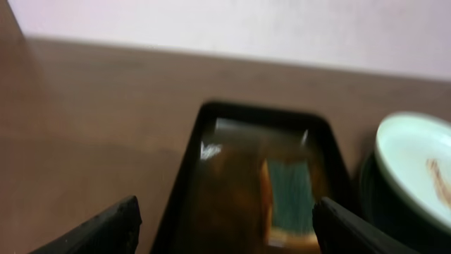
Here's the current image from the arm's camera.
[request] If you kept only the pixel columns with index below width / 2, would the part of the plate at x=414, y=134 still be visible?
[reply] No.
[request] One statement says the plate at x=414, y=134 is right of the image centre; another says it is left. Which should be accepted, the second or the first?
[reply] The first.
